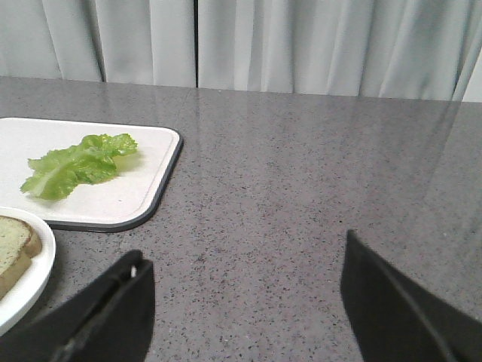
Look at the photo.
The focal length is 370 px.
In the camera view, which side of the bread at 20,244, left or right, faces away from the gripper?
Options: left | right
left
If the gripper pushed the bread at 20,244 sideways away from itself, which way would the bread at 20,244 slide, right or left, from the camera's view?
Options: left | right
left
